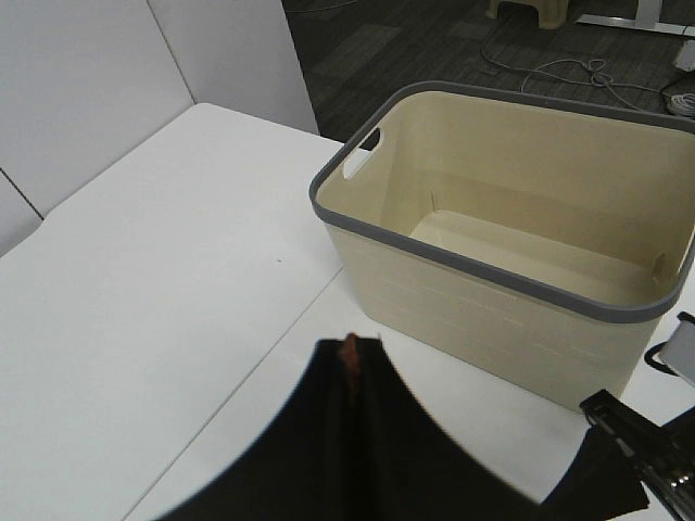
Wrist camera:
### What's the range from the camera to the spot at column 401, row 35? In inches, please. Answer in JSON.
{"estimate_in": 105.5}

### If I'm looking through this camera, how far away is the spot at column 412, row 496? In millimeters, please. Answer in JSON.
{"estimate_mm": 63}

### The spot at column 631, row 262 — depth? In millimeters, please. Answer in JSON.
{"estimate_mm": 657}

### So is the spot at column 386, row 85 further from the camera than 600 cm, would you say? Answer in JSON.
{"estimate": false}

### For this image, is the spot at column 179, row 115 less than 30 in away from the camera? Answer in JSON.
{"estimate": false}

